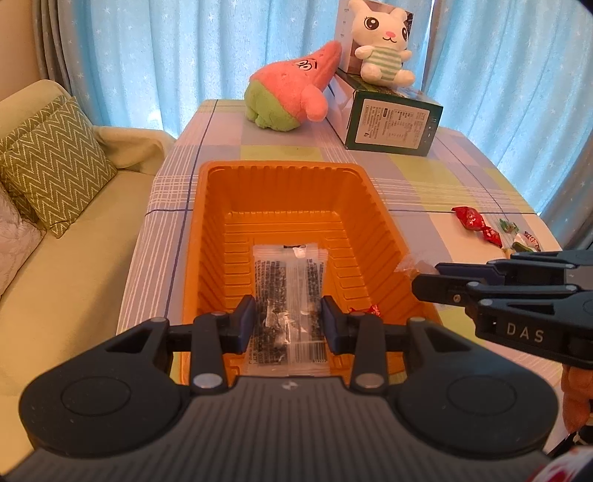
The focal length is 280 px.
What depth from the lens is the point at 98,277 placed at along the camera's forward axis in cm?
63.9

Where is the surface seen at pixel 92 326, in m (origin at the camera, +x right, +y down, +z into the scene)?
(-0.528, 0.247, 0.571)

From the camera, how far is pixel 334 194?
0.378 metres

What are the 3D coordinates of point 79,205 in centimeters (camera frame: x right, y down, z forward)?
(-73.3, -9.9, 75.7)

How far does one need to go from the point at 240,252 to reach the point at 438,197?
0.368 metres

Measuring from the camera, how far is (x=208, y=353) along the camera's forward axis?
0.071m

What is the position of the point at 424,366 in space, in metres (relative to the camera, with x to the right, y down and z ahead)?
(0.036, 0.035, 0.061)

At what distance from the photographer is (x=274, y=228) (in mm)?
360

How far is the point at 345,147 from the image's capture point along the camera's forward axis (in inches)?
20.76

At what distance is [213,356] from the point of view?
0.231 ft

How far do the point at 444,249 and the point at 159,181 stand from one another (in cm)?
45.2

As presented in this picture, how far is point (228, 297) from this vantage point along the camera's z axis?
28.2 cm

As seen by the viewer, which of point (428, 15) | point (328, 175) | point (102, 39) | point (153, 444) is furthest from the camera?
point (102, 39)

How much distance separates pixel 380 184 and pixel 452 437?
45.3 centimetres

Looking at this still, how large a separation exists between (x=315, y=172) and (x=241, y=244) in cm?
13.3

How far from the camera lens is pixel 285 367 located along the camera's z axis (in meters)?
0.134

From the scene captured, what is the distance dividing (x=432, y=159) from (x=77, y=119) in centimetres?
113.6

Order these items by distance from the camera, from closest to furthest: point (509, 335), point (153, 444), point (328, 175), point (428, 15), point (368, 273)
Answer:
point (153, 444) < point (509, 335) < point (368, 273) < point (328, 175) < point (428, 15)

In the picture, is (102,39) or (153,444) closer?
(153,444)

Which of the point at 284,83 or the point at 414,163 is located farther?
the point at 414,163

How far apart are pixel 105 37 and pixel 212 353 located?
1.254 m

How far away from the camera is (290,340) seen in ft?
0.457

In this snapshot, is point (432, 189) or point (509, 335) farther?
point (432, 189)
